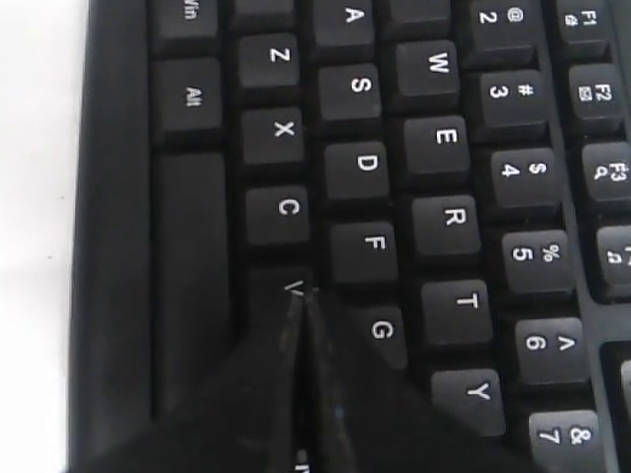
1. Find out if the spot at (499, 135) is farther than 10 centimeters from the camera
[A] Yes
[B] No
[A]
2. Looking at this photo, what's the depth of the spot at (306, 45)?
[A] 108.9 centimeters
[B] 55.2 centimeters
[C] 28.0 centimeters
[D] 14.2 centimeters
[D]
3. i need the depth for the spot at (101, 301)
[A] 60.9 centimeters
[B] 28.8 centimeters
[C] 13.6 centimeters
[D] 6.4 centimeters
[C]
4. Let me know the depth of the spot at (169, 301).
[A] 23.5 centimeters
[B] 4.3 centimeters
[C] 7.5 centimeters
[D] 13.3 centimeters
[D]
